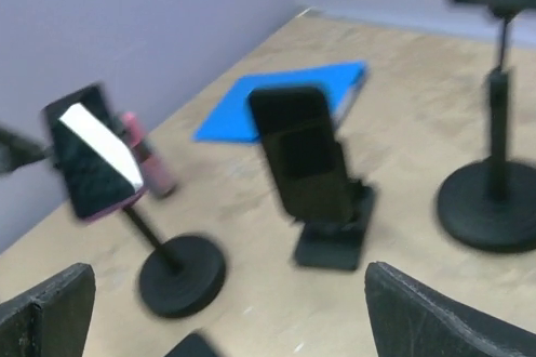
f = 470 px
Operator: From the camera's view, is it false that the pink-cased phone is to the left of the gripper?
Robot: No.
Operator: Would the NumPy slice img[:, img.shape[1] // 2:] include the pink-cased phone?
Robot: No.
